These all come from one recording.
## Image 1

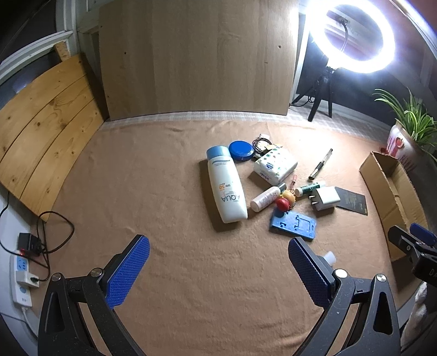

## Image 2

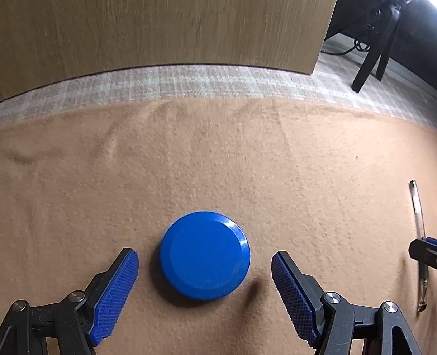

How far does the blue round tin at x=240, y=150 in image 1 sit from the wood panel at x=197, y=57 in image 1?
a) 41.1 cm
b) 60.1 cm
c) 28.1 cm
c) 28.1 cm
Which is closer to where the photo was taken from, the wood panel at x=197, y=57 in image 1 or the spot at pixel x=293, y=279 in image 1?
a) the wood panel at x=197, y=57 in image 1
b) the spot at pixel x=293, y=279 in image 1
b) the spot at pixel x=293, y=279 in image 1
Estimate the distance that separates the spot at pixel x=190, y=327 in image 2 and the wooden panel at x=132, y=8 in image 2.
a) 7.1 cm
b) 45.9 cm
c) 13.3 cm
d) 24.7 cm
d) 24.7 cm
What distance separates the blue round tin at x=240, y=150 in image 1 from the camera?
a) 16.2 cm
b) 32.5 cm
b) 32.5 cm
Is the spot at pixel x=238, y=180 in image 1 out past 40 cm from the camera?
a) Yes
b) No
b) No
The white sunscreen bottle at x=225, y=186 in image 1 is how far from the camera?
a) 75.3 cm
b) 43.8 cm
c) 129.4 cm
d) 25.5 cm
d) 25.5 cm
